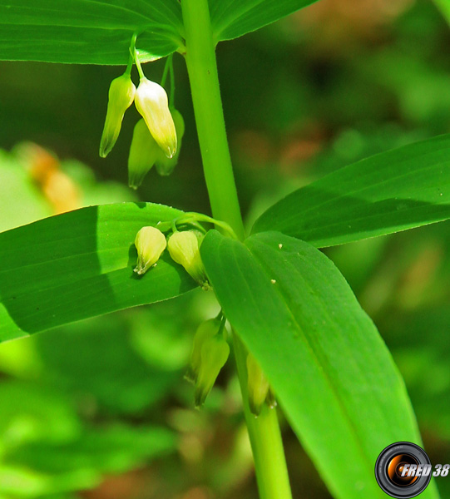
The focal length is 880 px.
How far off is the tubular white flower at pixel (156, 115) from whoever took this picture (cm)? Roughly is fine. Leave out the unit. 9
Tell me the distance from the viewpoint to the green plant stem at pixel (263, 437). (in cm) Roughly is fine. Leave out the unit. 10
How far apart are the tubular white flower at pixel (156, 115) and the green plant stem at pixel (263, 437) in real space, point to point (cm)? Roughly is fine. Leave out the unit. 4
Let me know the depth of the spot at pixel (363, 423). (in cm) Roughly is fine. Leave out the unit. 7
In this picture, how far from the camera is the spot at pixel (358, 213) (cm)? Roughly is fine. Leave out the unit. 9
